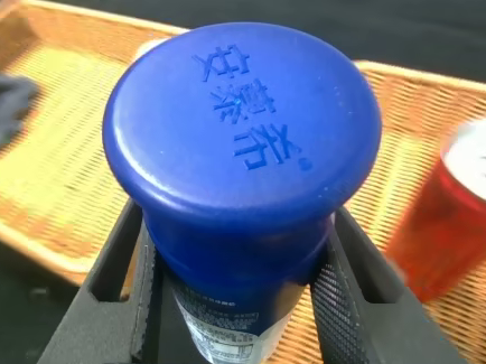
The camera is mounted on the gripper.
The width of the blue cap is 5.1 cm.
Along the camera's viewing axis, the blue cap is 6.6 cm out.
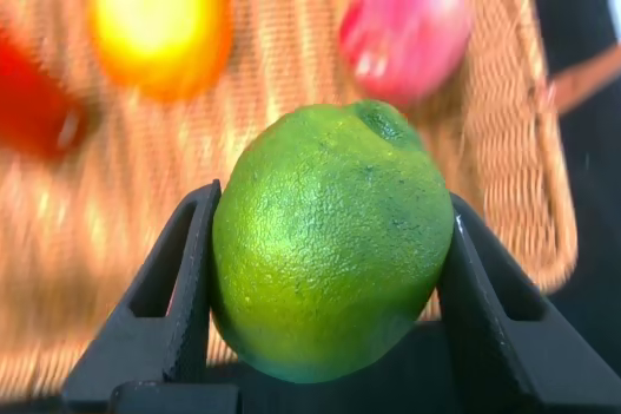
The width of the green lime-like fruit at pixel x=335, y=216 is 6.0 cm.
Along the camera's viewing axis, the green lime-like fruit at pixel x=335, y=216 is 8.5 cm out.
